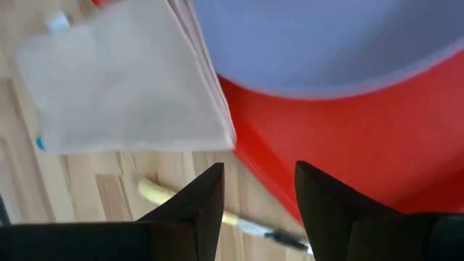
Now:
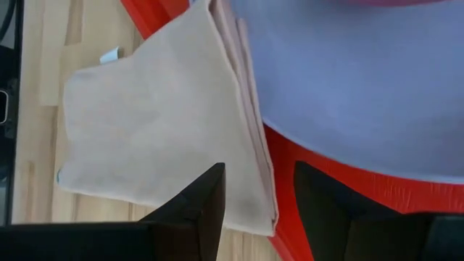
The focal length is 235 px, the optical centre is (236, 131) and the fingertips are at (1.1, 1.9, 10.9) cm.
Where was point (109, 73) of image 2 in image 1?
[66, 42]
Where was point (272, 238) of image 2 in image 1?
[235, 152]
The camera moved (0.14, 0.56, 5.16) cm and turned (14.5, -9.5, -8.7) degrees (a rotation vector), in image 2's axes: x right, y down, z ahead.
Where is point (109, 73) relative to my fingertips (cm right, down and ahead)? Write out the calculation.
In image 1: (66, 42)
Lens distortion: small
With the camera's turn undone = (66, 42) rotated by (-14.5, 9.5, 8.7) degrees = (137, 92)
Disparity in x = 137 - 109 = 28 px
Pixels from centre = 137 - 236 = -99 px
Depth = (focal length * move right - pixels from centre * move ahead) / disparity = (235 * 0.14 - (-99) * 5.16) / 28 = (32.9 - (-510.84)) / 28 = 543.74 / 28 = 19.4 cm
Right of the camera = (x - centre x) * depth / focal length = (109 - 236) * 19.4 / 235 = -10.5 cm
Down from the camera = (y - centre y) * depth / focal length = (73 - 131) * 19.4 / 235 = -4.8 cm
From the fingertips = (right, down, depth) - fingertips = (-10.5, -4.8, 19.4) - (1.1, 1.9, 10.9) = (-11.6, -6.7, 8.5) cm
Between the fingers? no
